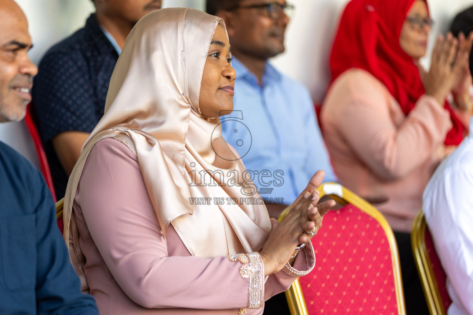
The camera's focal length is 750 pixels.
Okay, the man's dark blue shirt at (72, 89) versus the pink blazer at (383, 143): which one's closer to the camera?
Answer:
The man's dark blue shirt
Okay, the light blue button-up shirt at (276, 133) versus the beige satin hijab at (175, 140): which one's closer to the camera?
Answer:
The beige satin hijab
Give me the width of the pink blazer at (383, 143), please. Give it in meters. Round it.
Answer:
Approximately 0.42 meters
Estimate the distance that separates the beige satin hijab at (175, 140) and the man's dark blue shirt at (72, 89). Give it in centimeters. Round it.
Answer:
Approximately 47 centimeters
